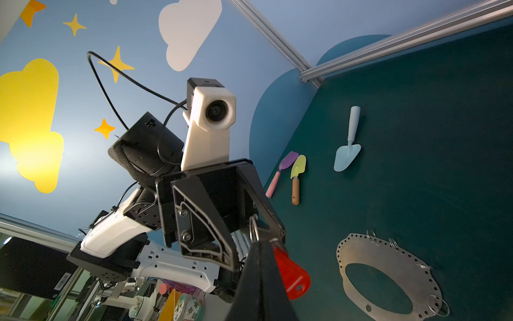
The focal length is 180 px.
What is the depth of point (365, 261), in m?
0.349
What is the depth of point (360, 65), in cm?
66.8
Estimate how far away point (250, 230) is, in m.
0.160
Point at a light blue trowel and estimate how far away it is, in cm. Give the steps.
Position in the image: (346, 155)
Opposite edges: (341, 171), (359, 117)
Size in pixels = √((359 - 341)² + (171 - 117)²) = 57 px
Real size ≈ 16.4 cm
Depth = focal length × real size / size in pixels = 180 × 16.4 / 57 = 51.8 cm
